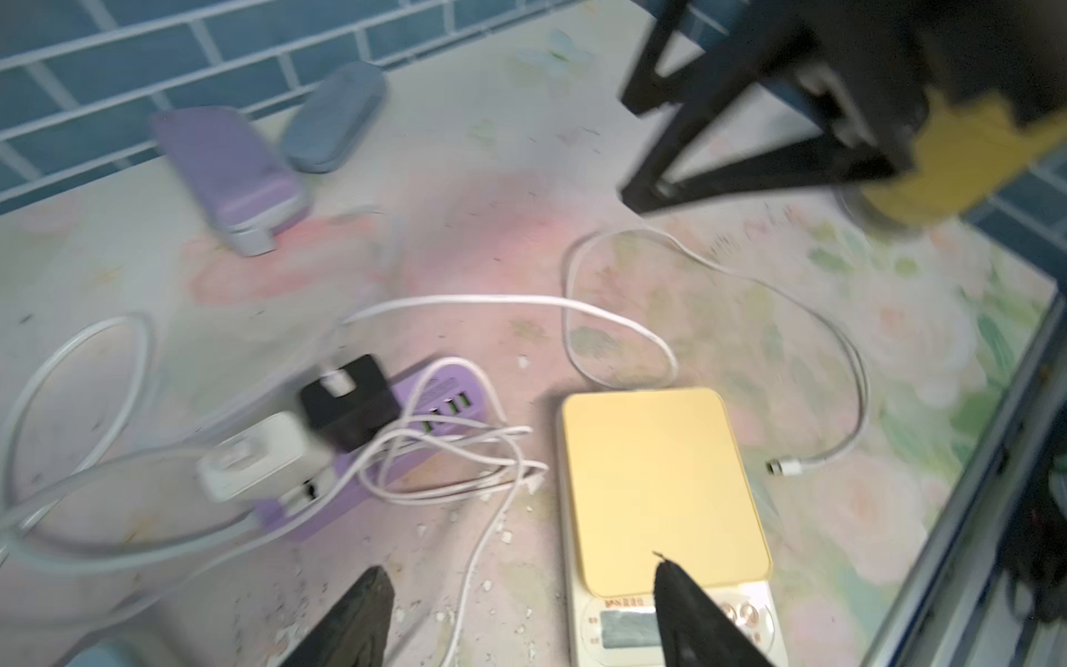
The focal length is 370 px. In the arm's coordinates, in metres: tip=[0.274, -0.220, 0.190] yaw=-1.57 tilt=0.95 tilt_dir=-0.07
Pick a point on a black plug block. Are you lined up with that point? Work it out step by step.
Black plug block: pixel (345, 398)
Spot straight below the gripper: (496, 564)
Offset right in the image: about -0.088 m
Offset up in the image: about 0.077 m
Image right, in the arm's axes = (cos(yaw), sin(yaw)) = (cos(-1.57), sin(-1.57)) = (0.001, -1.000)
Image up, in the arm's axes = (-sin(yaw), cos(yaw)) = (1.000, 0.001)
Move = offset right * image right + offset up * image up = -0.088 * (0.001, -1.000) + 0.077 * (1.000, 0.001) = (0.077, 0.088) m
Goal = tip + move = (0.274, -0.220) + (0.077, 0.088) = (0.351, -0.132) m
Length of the move = sqrt(0.077^2 + 0.088^2) = 0.117 m
Lined up (within 0.02 m)? 0.117 >= 0.02, so no
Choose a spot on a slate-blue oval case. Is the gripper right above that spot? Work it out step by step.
Slate-blue oval case: pixel (334, 118)
Spot straight below the gripper: (496, 564)
Offset right in the image: about -0.173 m
Offset up in the image: about 0.373 m
Image right, in the arm's axes = (cos(yaw), sin(yaw)) = (cos(-1.57), sin(-1.57)) = (0.001, -1.000)
Image up, in the arm's axes = (-sin(yaw), cos(yaw)) = (1.000, 0.001)
Move = offset right * image right + offset up * image up = -0.173 * (0.001, -1.000) + 0.373 * (1.000, 0.001) = (0.373, 0.173) m
Goal = tip + move = (0.274, -0.220) + (0.373, 0.173) = (0.647, -0.047) m
Length of the move = sqrt(0.373^2 + 0.173^2) = 0.411 m
Lined up (within 0.02 m)? 0.411 >= 0.02, so no
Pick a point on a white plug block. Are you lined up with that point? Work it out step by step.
White plug block: pixel (254, 457)
Spot straight below the gripper: (496, 564)
Offset right in the image: about -0.124 m
Offset up in the image: about 0.045 m
Image right, in the arm's axes = (cos(yaw), sin(yaw)) = (cos(-1.57), sin(-1.57)) = (0.001, -1.000)
Image up, in the arm's axes = (-sin(yaw), cos(yaw)) = (1.000, 0.001)
Move = offset right * image right + offset up * image up = -0.124 * (0.001, -1.000) + 0.045 * (1.000, 0.001) = (0.045, 0.124) m
Goal = tip + move = (0.274, -0.220) + (0.045, 0.124) = (0.319, -0.096) m
Length of the move = sqrt(0.045^2 + 0.124^2) = 0.132 m
Lined up (within 0.02 m)? 0.132 >= 0.02, so no
